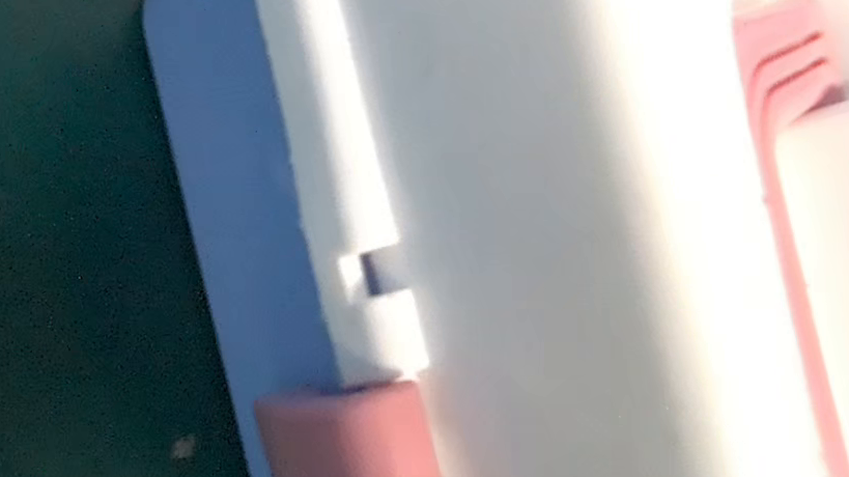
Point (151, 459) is 0.000 m above the table.
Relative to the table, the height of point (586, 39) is 0.117 m.
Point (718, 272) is 0.122 m above the table.
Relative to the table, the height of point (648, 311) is 0.116 m.
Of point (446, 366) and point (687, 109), point (687, 109) is higher.
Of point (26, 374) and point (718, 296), point (26, 374) is lower.
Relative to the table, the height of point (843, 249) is 0.116 m.
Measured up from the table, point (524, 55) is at 0.109 m.
